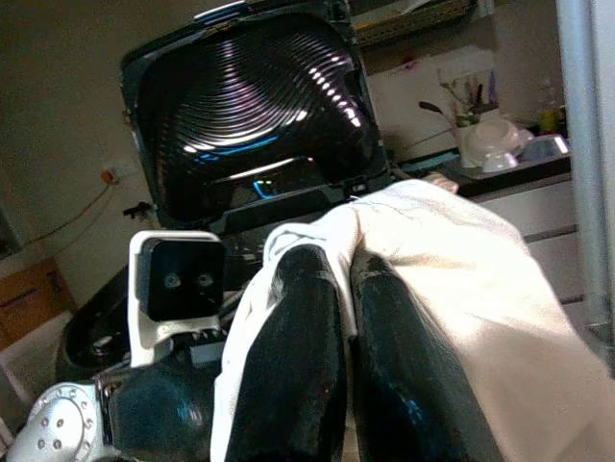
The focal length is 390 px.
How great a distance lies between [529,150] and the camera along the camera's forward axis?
3.134 ft

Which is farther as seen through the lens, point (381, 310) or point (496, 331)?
point (496, 331)

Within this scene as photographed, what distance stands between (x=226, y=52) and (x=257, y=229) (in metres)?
0.339

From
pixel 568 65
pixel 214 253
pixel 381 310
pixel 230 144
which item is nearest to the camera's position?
pixel 381 310

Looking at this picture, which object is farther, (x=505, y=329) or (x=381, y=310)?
(x=505, y=329)

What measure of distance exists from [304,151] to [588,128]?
0.485 m

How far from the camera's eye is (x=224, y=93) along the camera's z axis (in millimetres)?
731

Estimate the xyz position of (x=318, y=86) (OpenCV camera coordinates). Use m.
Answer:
(0.021, -0.254, 0.709)

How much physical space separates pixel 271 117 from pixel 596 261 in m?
0.551

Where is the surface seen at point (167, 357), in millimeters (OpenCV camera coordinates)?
(-65, 62, 182)

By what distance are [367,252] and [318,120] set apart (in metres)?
0.656

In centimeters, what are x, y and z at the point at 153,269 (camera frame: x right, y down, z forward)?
(-7.6, 2.2, 19.2)

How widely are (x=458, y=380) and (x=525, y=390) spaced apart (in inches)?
1.59

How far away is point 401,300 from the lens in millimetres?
72

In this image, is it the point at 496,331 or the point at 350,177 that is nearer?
the point at 496,331

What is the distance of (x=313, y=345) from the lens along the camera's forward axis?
62mm

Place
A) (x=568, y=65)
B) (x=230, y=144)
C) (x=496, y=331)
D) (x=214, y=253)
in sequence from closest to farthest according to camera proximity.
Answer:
1. (x=496, y=331)
2. (x=214, y=253)
3. (x=568, y=65)
4. (x=230, y=144)

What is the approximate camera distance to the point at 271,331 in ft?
0.222

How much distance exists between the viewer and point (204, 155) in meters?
0.754

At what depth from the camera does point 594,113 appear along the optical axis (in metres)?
0.303

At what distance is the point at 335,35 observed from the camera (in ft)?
2.305

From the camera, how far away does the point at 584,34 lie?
0.956 ft

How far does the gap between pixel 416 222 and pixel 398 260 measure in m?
0.016
